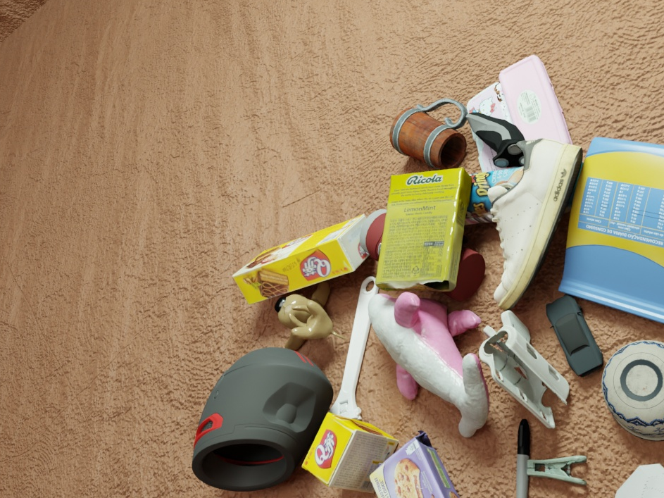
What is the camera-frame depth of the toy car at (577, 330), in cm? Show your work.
Opposite edges: (557, 299), (591, 372)
Actual span across the line of sight ≈ 10.4 cm
Span in the image = √((591 - 557)² + (372 - 299)²) = 81 px
Focal length ≈ 650 px
Depth = focal length × actual span / span in the image = 650 × 10.4 / 81 = 83.5 cm
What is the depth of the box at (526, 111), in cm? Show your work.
Opposite edges: (532, 54), (562, 143)
Actual span across the line of sight ≈ 14.6 cm
Span in the image = √((562 - 532)² + (143 - 54)²) = 94 px
Depth = focal length × actual span / span in the image = 650 × 14.6 / 94 = 101.0 cm
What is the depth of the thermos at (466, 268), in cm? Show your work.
Opposite edges: (366, 221), (483, 280)
Actual span across the line of sight ≈ 20.0 cm
Span in the image = √((483 - 366)² + (280 - 221)²) = 131 px
Depth = focal length × actual span / span in the image = 650 × 20.0 / 131 = 99.2 cm
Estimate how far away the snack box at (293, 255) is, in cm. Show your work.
Opposite edges: (232, 276), (367, 226)
Actual span across the line of sight ≈ 24.5 cm
Span in the image = √((367 - 232)² + (276 - 226)²) = 144 px
Depth = focal length × actual span / span in the image = 650 × 24.5 / 144 = 110.6 cm
